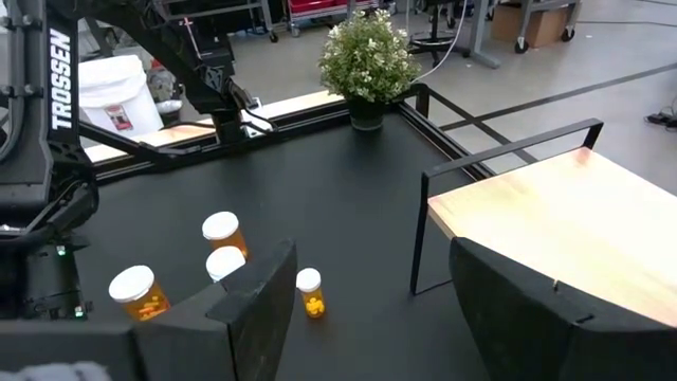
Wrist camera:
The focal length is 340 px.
Prompt: Does the small amber bottle at (309, 280) sit on the left-hand side of the gripper in this picture? (Y/N)
Response: Y

Prompt: In 3D, how far are the fingertips from the white cap at (132, 282)?
Response: 37.4 centimeters

Prompt: If the end effector travels 10 centimeters straight along where it's pointed, does it stop short of the small amber bottle at (309, 280)? (Y/N)
Response: Y

